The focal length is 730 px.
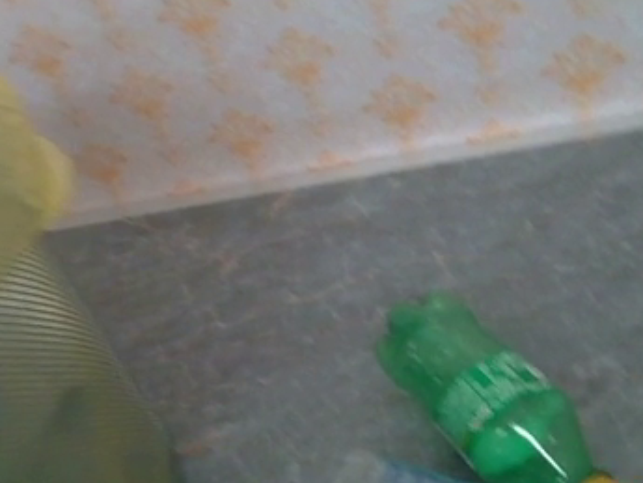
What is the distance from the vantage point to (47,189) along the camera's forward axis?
31.1 centimetres

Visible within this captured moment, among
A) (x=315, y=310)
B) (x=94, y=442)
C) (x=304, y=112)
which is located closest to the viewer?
(x=94, y=442)

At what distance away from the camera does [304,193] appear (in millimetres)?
634

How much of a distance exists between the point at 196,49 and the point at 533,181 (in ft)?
0.94

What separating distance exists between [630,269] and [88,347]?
34.9 cm

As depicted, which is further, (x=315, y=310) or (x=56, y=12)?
(x=56, y=12)

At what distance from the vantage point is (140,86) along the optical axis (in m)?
0.62

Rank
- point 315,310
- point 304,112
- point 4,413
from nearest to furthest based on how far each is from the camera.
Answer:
point 4,413, point 315,310, point 304,112

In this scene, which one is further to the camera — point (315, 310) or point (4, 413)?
point (315, 310)

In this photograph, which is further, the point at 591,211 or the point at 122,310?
the point at 122,310

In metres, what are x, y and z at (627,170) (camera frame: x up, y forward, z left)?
(0.052, 0.564, -0.221)

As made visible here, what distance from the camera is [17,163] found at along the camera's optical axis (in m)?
0.29

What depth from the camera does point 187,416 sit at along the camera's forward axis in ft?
1.62

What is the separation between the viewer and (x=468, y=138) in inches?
25.64

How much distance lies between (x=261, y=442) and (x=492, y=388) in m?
0.16

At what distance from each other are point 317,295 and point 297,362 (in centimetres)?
6.0

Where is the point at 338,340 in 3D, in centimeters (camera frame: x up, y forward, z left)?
(-6.9, 51.3, -1.1)

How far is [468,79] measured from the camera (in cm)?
61.6

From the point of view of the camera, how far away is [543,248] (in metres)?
0.53

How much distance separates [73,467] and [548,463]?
23.0cm

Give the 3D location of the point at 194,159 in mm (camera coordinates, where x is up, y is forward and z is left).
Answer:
(77, 677, 120)

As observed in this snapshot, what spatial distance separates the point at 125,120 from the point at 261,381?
0.29 m

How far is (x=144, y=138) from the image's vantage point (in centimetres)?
66.3
